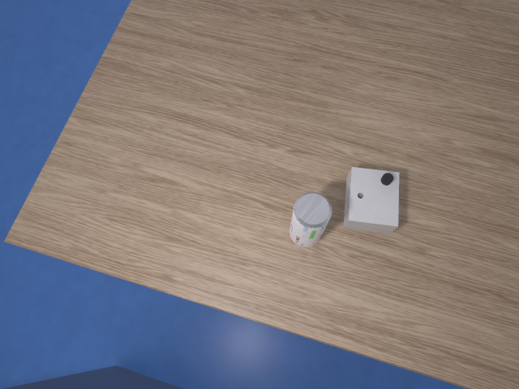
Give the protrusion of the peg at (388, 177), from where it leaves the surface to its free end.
11 mm
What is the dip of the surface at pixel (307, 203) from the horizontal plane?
0 deg
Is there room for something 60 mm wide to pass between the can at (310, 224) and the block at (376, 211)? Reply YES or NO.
NO
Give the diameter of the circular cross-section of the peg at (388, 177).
18 mm
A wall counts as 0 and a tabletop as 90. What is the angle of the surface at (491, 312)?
90 deg
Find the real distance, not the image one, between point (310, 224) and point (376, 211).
150 mm
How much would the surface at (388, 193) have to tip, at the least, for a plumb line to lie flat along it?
90 deg
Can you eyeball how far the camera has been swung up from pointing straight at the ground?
20 deg
